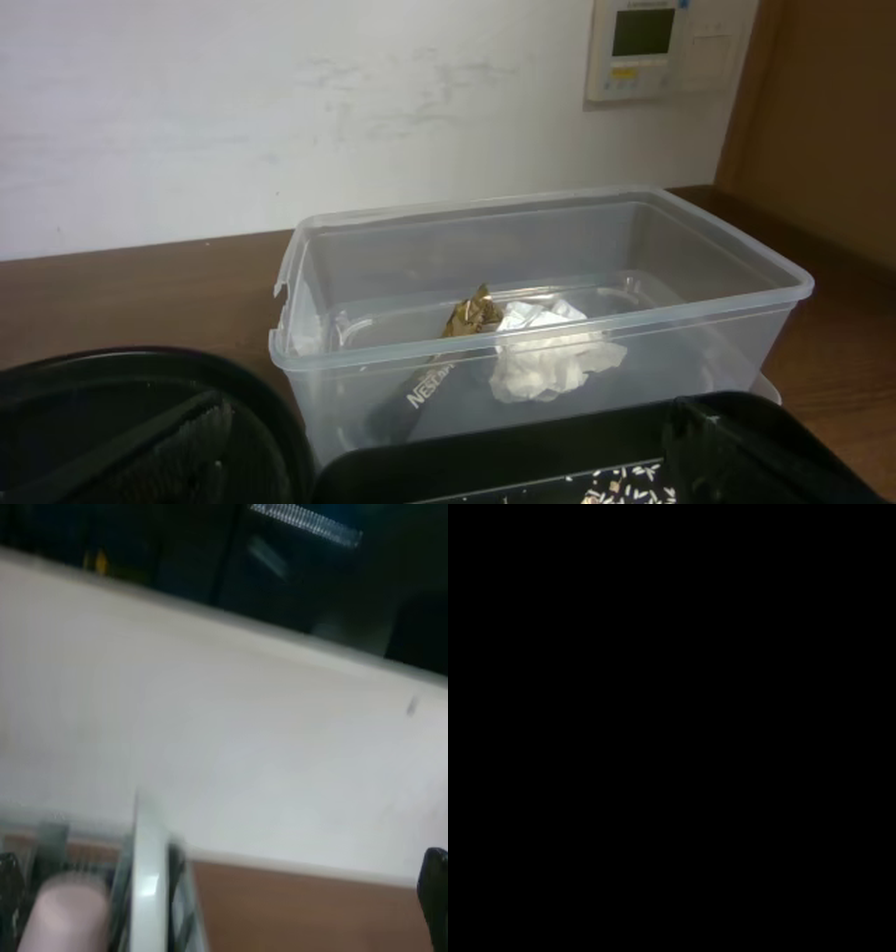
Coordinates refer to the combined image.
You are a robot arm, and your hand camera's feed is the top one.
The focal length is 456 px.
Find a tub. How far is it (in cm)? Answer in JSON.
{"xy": [338, 322], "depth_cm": 40.6}
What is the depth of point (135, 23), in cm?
47.7
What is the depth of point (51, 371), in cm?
34.9
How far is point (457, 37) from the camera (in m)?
0.550
